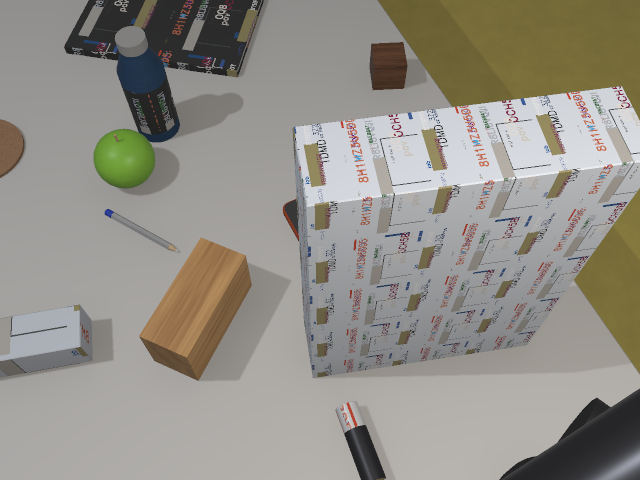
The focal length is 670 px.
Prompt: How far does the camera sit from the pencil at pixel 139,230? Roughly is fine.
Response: 70 cm.

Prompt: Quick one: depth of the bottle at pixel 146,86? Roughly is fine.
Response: 69 cm.

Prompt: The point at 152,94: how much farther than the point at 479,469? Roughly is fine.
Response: 12 cm.

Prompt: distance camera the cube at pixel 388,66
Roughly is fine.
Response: 78 cm.

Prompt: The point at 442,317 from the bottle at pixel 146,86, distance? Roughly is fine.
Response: 39 cm.

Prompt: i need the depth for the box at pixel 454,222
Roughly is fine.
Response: 41 cm.

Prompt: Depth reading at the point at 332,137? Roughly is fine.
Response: 40 cm.

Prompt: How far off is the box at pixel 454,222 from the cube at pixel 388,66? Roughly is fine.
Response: 41 cm.

